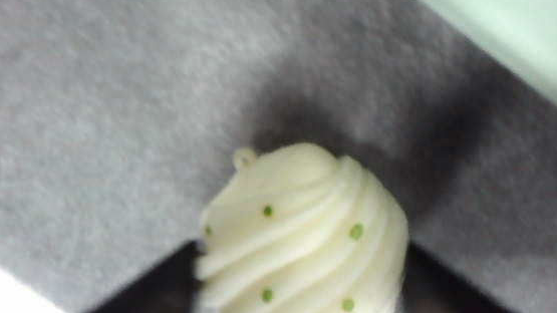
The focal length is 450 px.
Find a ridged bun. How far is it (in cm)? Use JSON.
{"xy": [304, 252], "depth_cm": 9.8}
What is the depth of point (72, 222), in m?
0.136
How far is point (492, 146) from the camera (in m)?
0.112
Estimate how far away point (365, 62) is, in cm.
11.0
